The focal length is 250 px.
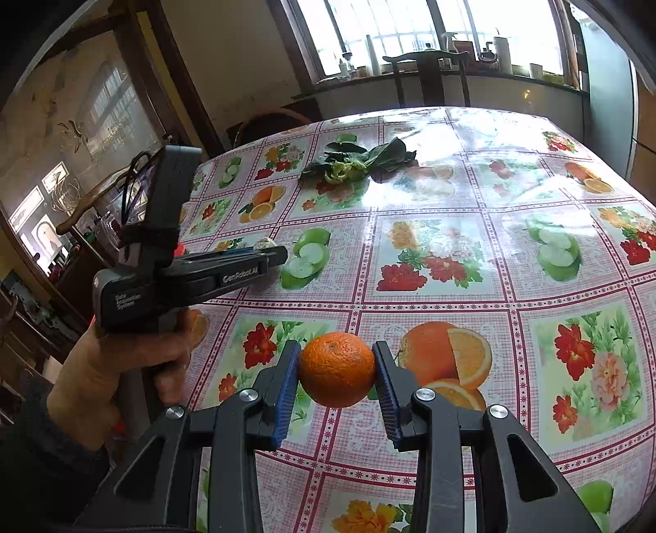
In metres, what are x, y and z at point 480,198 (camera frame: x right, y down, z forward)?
(0.164, -0.094, 0.237)

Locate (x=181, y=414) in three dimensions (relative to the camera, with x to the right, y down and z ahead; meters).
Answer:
(-0.050, 0.043, 0.063)

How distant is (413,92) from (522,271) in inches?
54.10

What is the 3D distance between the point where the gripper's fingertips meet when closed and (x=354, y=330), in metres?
0.06

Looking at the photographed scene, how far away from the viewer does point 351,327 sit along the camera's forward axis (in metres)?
0.19

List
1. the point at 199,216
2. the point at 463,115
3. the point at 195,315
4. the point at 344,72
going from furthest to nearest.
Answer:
the point at 344,72, the point at 199,216, the point at 463,115, the point at 195,315

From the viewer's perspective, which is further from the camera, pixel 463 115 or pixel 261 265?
pixel 463 115

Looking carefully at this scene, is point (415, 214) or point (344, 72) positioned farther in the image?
point (344, 72)

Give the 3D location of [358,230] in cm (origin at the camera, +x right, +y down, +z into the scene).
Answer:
(2.6, -5.4, 26.0)

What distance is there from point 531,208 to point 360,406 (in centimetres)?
25.5

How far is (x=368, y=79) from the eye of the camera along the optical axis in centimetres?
111.4

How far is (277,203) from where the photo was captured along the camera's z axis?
359 mm

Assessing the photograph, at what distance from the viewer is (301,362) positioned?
106mm

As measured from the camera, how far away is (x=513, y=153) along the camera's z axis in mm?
258

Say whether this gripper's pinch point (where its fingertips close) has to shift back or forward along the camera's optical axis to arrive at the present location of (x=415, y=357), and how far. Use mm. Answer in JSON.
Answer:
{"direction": "forward", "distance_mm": 29}

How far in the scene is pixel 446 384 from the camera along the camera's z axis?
0.14 m

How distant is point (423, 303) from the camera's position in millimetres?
183

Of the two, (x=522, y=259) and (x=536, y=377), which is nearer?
(x=536, y=377)

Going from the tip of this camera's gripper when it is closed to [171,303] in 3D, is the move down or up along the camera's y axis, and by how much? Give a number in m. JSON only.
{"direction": "up", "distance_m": 0.024}

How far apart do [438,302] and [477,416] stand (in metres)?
0.12

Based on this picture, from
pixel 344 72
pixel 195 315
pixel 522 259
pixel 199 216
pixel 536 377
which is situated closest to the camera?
pixel 536 377

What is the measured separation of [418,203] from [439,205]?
0.02m

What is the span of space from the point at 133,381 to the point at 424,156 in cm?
41.0

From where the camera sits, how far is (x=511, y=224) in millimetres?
201

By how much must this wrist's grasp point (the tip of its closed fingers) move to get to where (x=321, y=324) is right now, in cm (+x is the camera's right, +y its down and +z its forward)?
(-1.1, -0.3, 6.9)

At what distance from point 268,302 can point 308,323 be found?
0.05m

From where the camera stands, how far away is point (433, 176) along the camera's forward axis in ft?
0.93
